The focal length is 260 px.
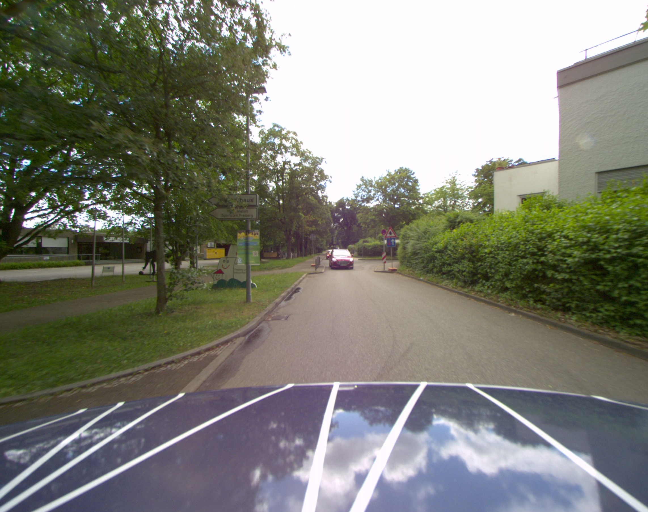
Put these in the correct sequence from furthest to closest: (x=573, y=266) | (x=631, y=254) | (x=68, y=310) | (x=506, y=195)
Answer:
(x=506, y=195) → (x=68, y=310) → (x=573, y=266) → (x=631, y=254)

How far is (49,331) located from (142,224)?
2012 centimetres

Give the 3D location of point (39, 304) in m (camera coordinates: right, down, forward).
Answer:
(-10.08, 1.71, 9.77)

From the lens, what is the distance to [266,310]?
7.04m

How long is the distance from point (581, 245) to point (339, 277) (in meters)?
11.9

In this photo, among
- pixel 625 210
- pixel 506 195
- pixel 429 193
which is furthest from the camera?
pixel 429 193

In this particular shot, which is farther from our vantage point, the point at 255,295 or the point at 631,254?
the point at 255,295

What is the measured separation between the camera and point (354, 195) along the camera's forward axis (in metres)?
37.7

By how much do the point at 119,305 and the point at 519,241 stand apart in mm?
12350

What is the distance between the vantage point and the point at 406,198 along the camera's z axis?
117 ft

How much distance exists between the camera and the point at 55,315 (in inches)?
311

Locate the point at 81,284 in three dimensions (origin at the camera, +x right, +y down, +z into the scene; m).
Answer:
(-14.00, 1.62, 15.78)

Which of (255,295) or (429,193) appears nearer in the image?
(255,295)

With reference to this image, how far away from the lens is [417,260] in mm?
14223

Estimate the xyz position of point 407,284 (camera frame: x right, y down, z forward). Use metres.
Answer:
(3.83, 1.28, 11.50)

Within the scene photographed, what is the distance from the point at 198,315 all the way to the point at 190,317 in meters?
0.38

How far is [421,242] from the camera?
516 inches

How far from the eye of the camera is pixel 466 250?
8653 mm

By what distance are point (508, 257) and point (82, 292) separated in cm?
1701

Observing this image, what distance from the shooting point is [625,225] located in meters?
3.96

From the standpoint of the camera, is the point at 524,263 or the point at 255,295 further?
the point at 255,295

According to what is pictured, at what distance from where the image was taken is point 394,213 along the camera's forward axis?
107 feet

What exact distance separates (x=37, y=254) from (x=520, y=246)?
44.3 metres
